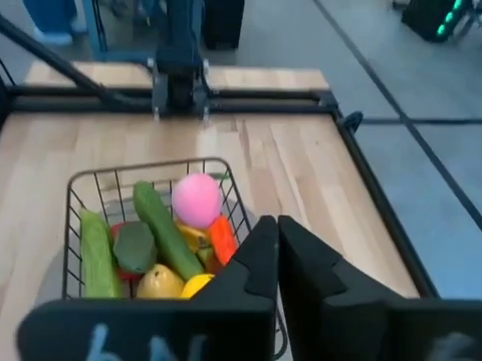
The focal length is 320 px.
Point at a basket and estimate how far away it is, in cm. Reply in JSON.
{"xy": [105, 181], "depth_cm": 59.3}
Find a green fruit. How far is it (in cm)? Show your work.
Position in the image: (101, 280)
Edge pixels: (81, 255), (111, 252)
Size in the image = sqrt((111 - 81)^2 + (255 - 252)^2) = 30 px
Physical size ≈ 3.8 cm
Distance = focal length * physical size / size in the image = 320 * 3.8 / 30 = 40.5 cm
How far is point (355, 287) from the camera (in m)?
0.062
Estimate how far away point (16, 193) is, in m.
0.554
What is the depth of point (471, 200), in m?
1.946
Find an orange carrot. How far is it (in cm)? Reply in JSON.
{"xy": [220, 231], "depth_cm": 44.7}
